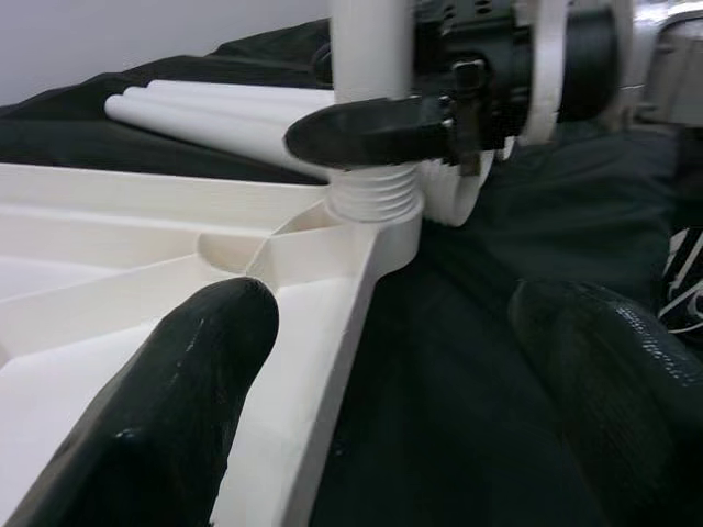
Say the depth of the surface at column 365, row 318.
Estimated at 223 mm.
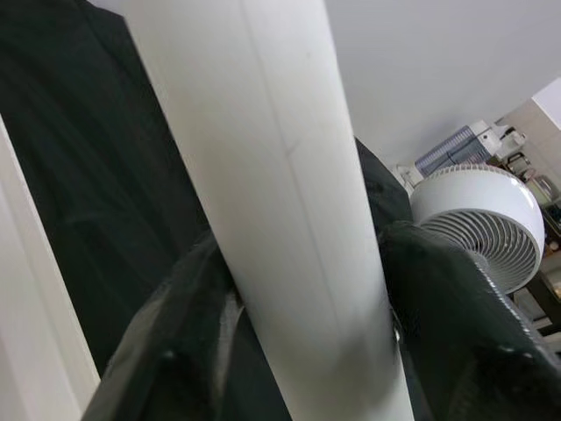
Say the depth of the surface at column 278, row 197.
Estimated at 61 mm.
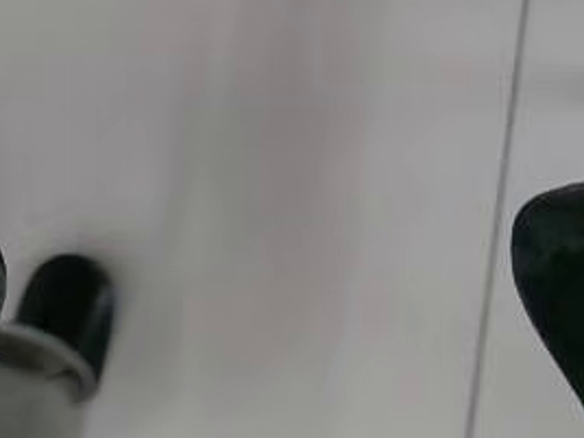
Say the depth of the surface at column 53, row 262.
Estimated at 601 mm.
